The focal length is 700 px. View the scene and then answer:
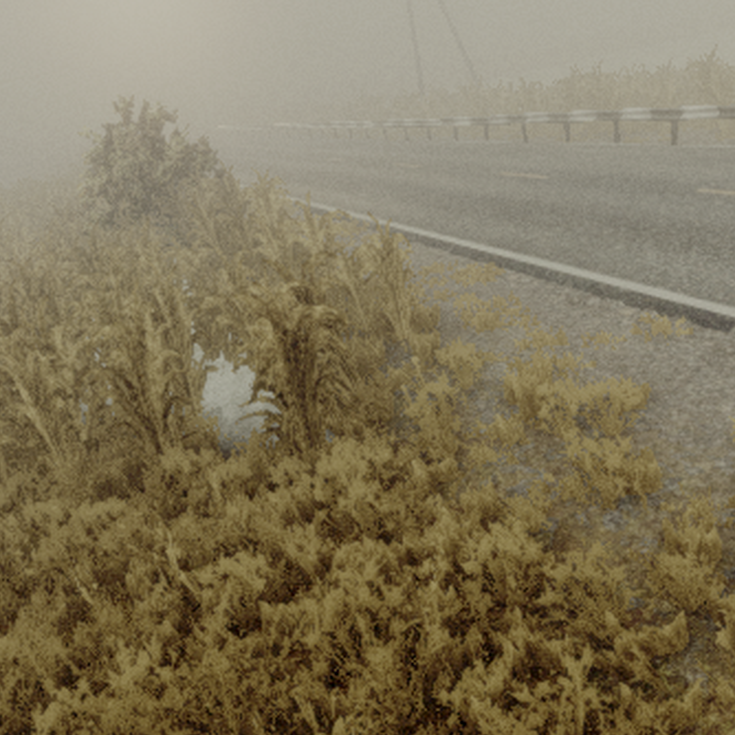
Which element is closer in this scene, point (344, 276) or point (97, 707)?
point (97, 707)

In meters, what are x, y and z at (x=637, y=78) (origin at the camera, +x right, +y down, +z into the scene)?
(8.24, -8.87, 20.77)

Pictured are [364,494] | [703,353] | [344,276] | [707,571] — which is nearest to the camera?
[707,571]

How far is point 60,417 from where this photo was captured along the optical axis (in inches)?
282

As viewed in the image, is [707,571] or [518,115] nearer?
[707,571]

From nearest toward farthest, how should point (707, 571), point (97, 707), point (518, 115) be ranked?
point (707, 571) < point (97, 707) < point (518, 115)

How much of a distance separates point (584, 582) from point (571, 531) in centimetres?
87

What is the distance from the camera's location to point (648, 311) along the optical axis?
8.30 m

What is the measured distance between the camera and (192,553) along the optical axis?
5876mm

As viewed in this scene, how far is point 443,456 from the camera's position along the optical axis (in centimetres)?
654

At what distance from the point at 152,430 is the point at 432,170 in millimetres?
14238

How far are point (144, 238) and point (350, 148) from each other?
1853cm

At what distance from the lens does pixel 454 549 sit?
5.29 m

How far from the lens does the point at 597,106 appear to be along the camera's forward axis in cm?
2099

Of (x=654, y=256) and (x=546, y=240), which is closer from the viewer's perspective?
(x=654, y=256)

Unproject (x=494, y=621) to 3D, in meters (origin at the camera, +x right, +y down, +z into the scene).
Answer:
(0.86, 1.69, 4.85)

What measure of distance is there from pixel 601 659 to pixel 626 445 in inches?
66.2

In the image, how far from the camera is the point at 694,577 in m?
4.35

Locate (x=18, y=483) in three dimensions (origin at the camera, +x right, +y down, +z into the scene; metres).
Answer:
(-3.44, 1.11, 7.13)

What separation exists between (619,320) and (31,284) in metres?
8.47

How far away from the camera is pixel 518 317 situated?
9.05 meters

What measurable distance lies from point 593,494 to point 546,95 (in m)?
22.1
